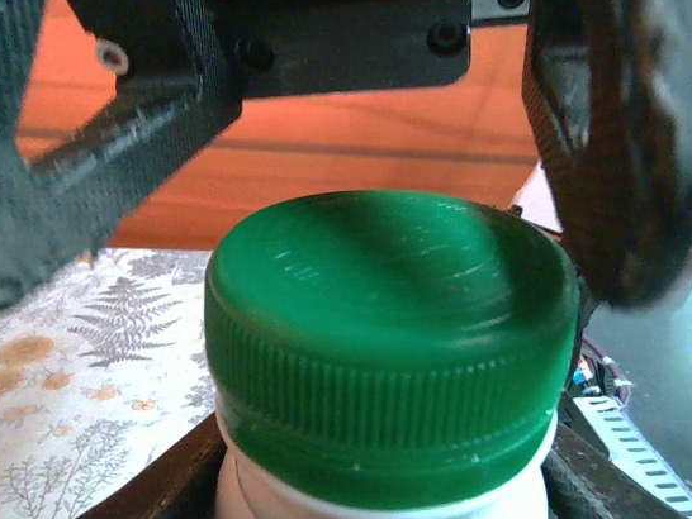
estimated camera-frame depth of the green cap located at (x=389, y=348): 5 cm
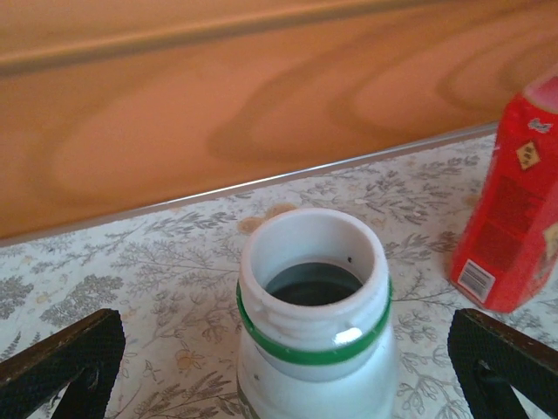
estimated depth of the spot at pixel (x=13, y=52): 33 cm
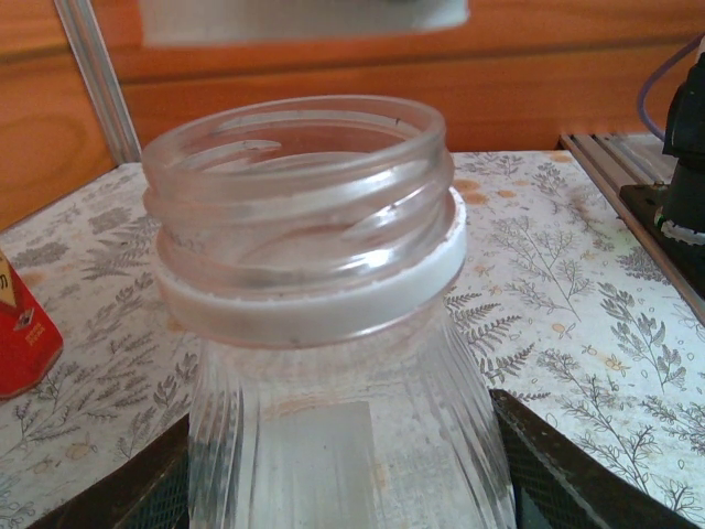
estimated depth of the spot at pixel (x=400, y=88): 64 cm
